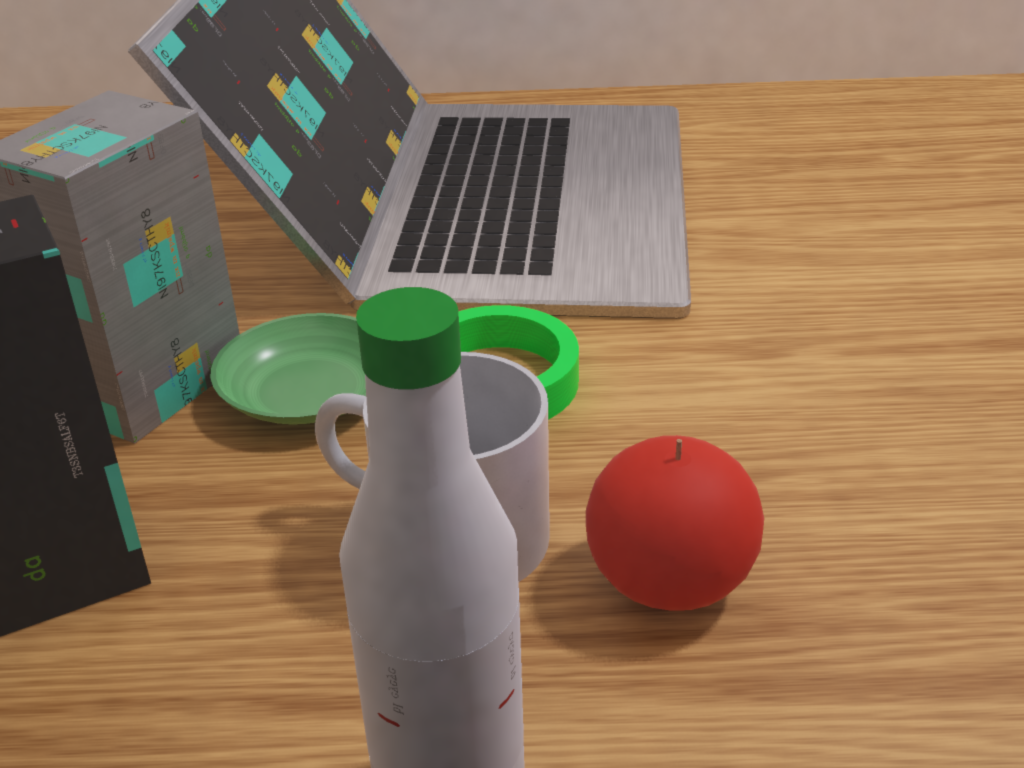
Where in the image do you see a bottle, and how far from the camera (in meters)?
[429,556], 0.376 meters

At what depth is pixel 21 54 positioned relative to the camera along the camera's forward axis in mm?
1076

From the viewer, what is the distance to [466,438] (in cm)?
37.6

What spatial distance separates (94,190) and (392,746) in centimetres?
33.4

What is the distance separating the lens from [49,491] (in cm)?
53.7

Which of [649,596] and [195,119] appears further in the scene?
[195,119]

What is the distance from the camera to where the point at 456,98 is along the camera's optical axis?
109.3 cm

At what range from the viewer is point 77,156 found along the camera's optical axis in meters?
0.608

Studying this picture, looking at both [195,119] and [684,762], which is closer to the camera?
[684,762]

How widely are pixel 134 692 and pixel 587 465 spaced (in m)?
0.260

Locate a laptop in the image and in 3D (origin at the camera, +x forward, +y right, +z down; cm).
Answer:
(428, 167), at (94.4, -6.6, -17.0)

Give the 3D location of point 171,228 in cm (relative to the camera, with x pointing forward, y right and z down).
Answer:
(66.1, -18.8, -8.6)

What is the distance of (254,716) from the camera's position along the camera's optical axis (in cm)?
52.2

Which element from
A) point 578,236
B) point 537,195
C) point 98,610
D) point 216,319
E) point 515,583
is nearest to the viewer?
point 515,583

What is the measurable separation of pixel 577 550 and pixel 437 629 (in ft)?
0.732

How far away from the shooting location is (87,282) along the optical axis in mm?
624

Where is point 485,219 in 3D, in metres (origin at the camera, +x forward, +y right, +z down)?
(0.869, -0.019, -0.119)

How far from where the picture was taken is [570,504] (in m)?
0.631

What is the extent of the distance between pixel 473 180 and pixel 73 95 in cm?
42.5
